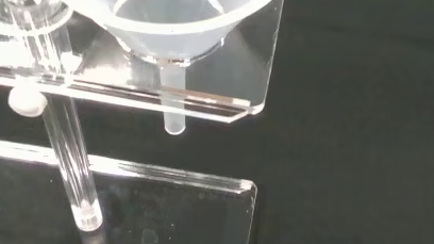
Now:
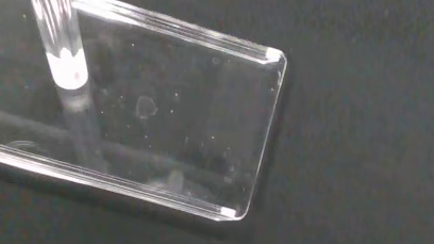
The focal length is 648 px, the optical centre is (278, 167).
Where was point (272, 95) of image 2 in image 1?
[248, 216]
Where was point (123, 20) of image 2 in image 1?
[127, 174]
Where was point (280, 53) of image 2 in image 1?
[251, 183]
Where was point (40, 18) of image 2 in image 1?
[66, 180]
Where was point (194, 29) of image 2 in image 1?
[182, 173]
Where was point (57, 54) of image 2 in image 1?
[79, 205]
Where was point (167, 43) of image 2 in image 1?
[162, 186]
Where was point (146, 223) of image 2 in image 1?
out of view
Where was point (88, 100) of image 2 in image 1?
[104, 238]
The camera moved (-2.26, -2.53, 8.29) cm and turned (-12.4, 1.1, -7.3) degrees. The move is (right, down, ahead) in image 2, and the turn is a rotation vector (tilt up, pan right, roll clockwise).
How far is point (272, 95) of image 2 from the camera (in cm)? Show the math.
In image 1: (248, 216)
Lens distortion: small
With the camera's turn undone = (248, 216) rotated by (12.4, -1.1, 7.3) degrees = (238, 70)
Shift in x = 238 - 272 = -34 px
Pixels from centre = 238 - 278 = -40 px
Depth = (focal length × move right - pixels from centre × move ahead) / shift = (648 × (-2.26) - (-40) × 8.29) / (-34) = (-1464.48 - (-331.6)) / (-34) = -1132.88 / (-34) = 33.3 cm
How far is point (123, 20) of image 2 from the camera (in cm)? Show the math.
In image 1: (127, 174)
Lens distortion: small
With the camera's turn undone = (127, 174) rotated by (12.4, -1.1, 7.3) degrees = (119, 11)
Shift in y = 11 - 20 = -9 px, too small to triangulate
Depth by eye ≈ 33.7 cm
